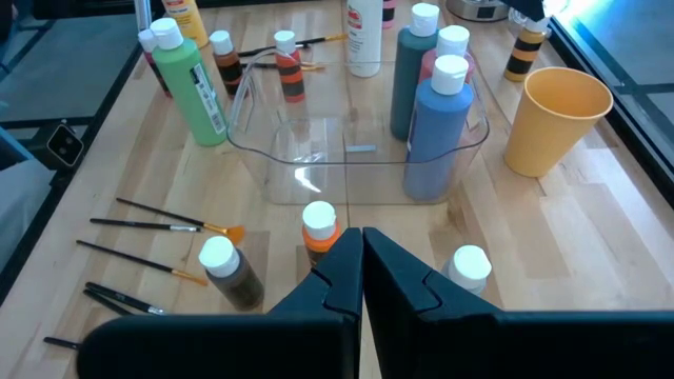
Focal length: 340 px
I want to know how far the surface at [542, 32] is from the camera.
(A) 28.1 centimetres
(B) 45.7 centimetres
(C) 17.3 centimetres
(B) 45.7 centimetres
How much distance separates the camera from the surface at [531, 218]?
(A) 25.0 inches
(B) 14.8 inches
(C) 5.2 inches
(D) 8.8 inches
(B) 14.8 inches
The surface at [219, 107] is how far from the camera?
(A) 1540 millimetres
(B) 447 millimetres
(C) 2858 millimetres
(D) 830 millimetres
(B) 447 millimetres
